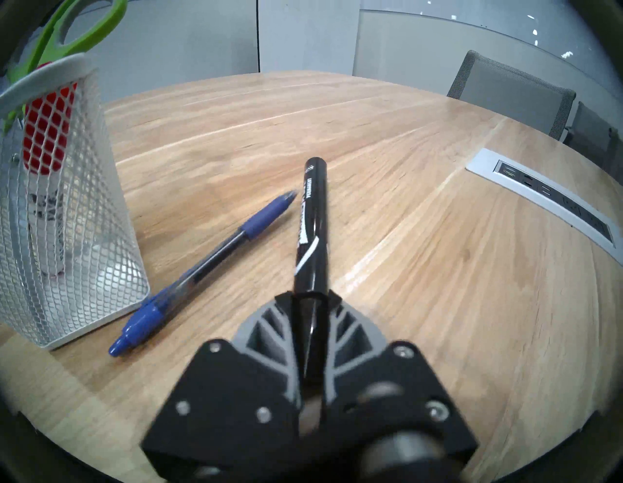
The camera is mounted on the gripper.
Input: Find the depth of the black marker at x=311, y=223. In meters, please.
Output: It's about 0.146 meters away.
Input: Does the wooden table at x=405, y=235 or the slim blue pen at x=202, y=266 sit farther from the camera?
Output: Farther: the wooden table
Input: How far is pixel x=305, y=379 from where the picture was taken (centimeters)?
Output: 8.9 centimeters, roughly.
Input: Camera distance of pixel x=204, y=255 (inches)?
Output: It's 5.6 inches away.
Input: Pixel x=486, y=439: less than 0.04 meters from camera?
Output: No
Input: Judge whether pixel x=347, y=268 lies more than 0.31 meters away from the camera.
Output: No
